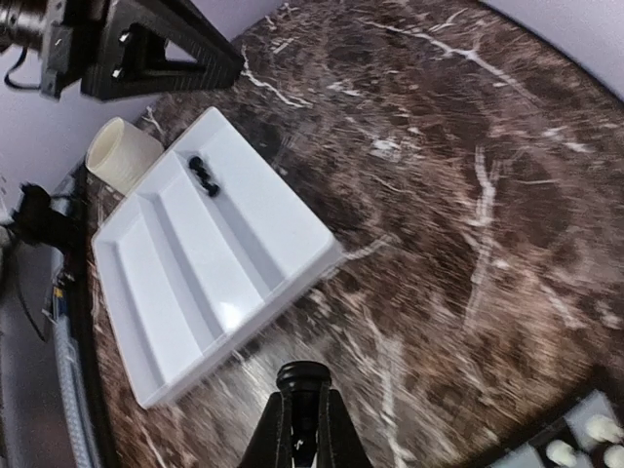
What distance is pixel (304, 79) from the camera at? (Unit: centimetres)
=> 40.4cm
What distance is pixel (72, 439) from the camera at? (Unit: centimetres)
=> 36.2cm
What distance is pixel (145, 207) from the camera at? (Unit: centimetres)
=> 42.2cm
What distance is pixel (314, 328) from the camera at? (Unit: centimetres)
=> 28.4cm
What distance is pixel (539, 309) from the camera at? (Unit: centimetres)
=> 20.9cm
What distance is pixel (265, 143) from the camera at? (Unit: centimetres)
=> 38.8cm
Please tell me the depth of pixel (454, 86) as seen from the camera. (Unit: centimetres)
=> 30.7cm
